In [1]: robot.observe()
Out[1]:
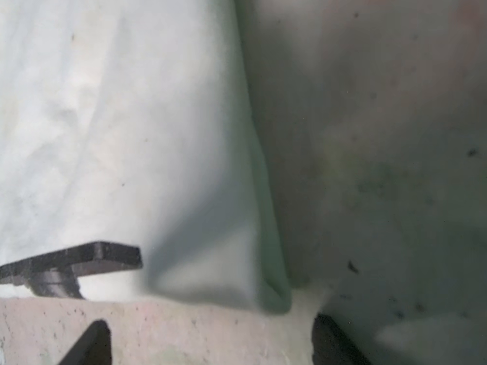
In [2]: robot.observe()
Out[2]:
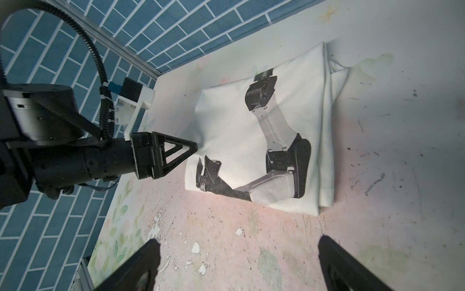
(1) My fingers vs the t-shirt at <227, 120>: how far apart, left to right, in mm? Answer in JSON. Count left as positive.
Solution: {"left_mm": 14}
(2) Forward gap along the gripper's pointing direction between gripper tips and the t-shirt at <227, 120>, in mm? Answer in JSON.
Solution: {"value_mm": 259}
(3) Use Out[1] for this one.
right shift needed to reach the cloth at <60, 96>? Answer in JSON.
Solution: {"value": false}
